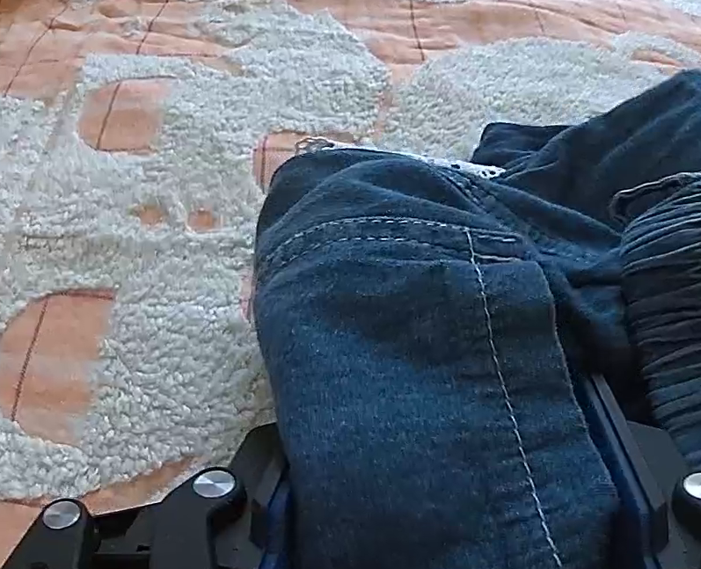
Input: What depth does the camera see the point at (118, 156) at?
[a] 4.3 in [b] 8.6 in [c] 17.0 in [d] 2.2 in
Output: [b]
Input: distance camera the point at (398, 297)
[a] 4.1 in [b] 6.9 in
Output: [a]
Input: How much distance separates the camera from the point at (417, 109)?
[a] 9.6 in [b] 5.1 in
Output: [a]
